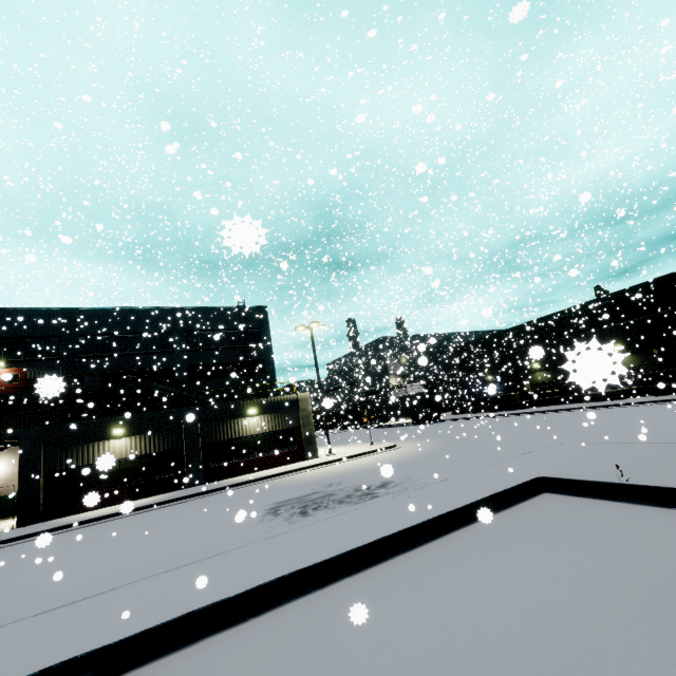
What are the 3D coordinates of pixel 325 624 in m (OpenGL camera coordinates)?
(-0.20, -4.67, -5.50)

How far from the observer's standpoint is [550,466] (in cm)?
1104

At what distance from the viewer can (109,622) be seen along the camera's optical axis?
5840 mm

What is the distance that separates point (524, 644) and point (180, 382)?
30138 mm

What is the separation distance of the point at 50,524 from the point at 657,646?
22.6 m

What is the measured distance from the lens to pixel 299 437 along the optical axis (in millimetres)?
25094

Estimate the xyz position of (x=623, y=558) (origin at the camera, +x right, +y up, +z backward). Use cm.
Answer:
(501, -386, -593)

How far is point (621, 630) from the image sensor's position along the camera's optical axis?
4309mm

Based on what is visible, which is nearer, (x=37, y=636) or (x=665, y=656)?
(x=665, y=656)

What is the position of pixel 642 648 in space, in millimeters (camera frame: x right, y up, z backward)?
(3523, -3585, -3908)

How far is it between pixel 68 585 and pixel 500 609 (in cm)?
1032

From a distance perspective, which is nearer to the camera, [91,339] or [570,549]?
[570,549]

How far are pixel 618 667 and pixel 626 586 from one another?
1971 mm

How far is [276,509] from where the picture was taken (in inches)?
504

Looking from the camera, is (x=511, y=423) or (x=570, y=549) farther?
(x=511, y=423)

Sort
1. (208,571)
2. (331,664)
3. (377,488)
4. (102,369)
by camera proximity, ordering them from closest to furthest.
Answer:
(331,664) → (208,571) → (377,488) → (102,369)

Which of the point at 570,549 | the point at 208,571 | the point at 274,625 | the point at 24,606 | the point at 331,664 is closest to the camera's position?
the point at 331,664

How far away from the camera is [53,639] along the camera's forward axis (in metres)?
5.61

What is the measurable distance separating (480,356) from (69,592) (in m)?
55.1

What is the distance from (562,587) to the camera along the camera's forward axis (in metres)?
5.39

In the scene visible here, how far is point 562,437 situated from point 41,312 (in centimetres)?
3709

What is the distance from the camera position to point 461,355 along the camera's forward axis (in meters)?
57.6

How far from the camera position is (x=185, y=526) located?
12.7 metres
